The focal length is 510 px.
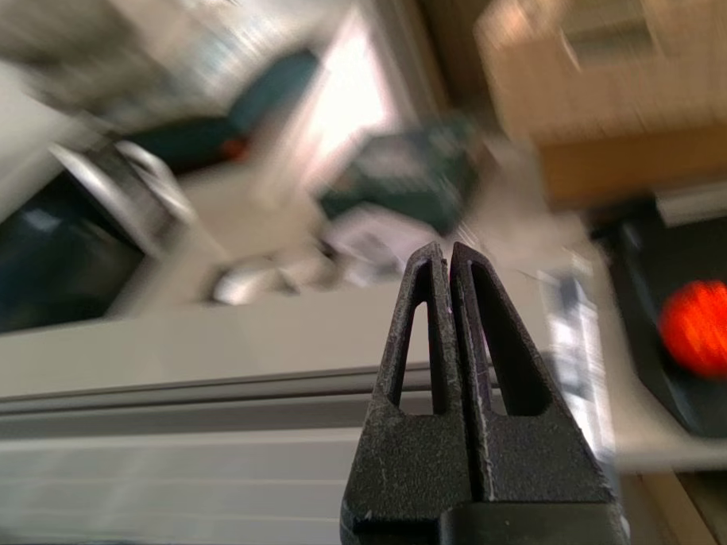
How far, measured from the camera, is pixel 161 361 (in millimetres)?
299

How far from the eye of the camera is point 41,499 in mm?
417

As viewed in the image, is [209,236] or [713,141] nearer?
[713,141]

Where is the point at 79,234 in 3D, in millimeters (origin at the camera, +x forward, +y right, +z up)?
(1002, -531, 71)

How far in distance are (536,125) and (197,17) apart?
1208 millimetres

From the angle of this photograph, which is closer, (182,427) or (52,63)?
(182,427)

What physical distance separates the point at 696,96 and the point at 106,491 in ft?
2.126

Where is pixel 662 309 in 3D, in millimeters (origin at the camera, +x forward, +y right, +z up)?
(551, 336, -41)

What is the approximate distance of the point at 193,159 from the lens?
1.486 metres

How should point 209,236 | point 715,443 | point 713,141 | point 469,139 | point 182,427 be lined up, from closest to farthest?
1. point 182,427
2. point 715,443
3. point 713,141
4. point 469,139
5. point 209,236

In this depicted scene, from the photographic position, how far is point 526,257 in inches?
27.26

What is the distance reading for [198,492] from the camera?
342 mm

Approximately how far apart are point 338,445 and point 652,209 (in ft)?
1.920

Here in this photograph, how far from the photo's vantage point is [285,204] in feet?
3.641

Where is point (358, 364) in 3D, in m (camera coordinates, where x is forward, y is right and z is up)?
(0.236, -0.002, -0.042)

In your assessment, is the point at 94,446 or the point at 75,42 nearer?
the point at 94,446

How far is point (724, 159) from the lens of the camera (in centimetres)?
62.1

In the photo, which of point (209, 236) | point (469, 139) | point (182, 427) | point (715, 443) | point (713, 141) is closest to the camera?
point (182, 427)

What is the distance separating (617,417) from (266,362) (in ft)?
1.301

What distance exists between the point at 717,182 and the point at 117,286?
1.065 m

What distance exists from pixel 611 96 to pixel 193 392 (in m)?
0.525

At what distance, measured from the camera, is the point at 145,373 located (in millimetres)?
296

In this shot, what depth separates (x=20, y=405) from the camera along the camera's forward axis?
334 millimetres
